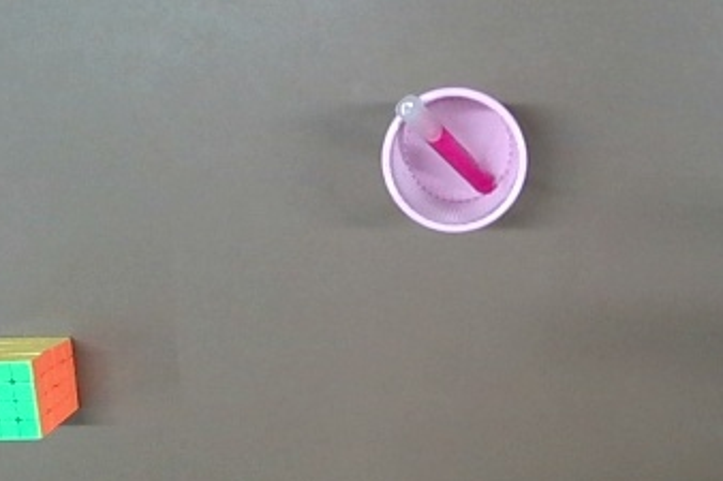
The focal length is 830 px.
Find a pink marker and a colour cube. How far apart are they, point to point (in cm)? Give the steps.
Pink marker: at (411, 110), depth ≈ 49.8 cm
Colour cube: at (11, 385), depth ≈ 58.2 cm
Gap across the image ≈ 34.1 cm
Depth gap = 58.2 - 49.8 = 8.4 cm
Straight-line distance = √(gap across the image² + depth gap²) = √(34.1² + 8.4²) = 35.1 cm
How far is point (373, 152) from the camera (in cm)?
60.9
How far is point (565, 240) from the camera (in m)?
0.622
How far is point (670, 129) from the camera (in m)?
0.606
